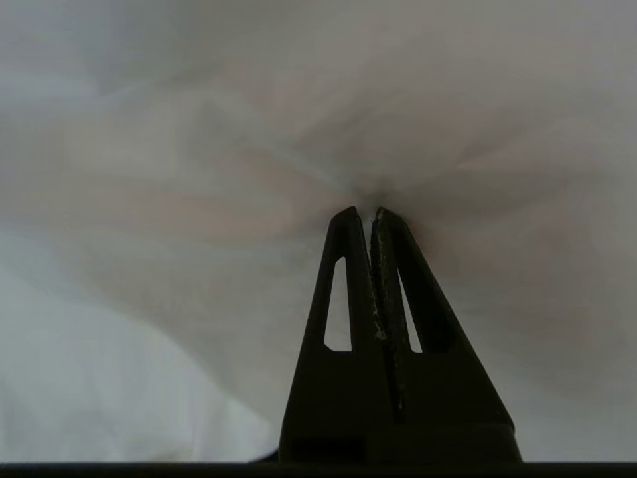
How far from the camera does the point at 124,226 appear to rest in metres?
0.206

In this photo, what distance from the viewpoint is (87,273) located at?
22.8 cm

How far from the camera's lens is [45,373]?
0.940 ft

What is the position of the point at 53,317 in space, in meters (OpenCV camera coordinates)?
(-0.154, 0.046, 0.256)

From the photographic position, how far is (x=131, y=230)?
0.677ft

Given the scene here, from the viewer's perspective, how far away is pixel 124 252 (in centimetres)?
21.4

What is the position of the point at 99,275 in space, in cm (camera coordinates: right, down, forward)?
(-11.2, 1.9, 22.4)

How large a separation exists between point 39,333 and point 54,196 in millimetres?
109

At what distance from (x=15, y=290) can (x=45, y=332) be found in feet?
0.104

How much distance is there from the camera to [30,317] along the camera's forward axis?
26.1 centimetres

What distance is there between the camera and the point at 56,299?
0.246m

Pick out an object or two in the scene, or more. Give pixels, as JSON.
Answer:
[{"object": "duvet", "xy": [177, 199]}]

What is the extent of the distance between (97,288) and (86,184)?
0.060m

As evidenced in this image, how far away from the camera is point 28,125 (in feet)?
0.624

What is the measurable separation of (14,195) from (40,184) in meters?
0.018
